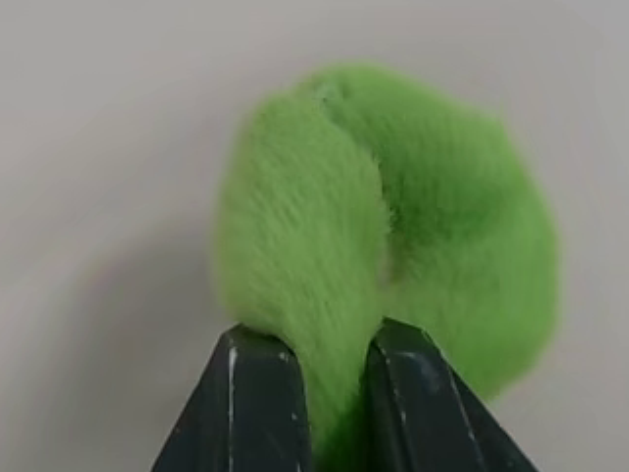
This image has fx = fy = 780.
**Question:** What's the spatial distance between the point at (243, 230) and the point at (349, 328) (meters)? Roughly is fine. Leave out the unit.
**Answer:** 0.02

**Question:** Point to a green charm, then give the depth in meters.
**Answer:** (388, 220), 0.10 m

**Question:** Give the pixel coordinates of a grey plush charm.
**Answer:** Not visible.

